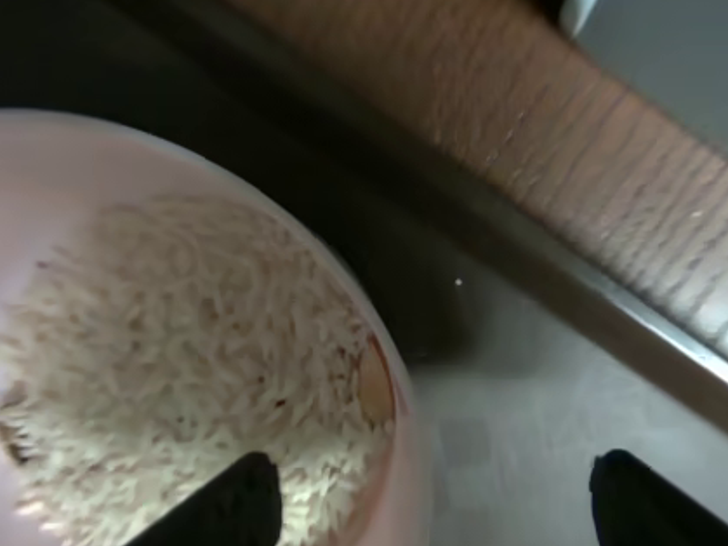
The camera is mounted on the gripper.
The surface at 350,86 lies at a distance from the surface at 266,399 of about 6.9 cm.
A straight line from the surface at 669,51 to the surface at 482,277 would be 5.8 cm long.
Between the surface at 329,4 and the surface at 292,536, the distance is 11.4 cm.
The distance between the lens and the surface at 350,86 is 12.2 cm.
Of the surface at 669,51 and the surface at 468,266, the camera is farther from the surface at 468,266.
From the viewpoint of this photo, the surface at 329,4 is 12.0 cm away.
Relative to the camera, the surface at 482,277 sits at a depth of 12.5 cm.
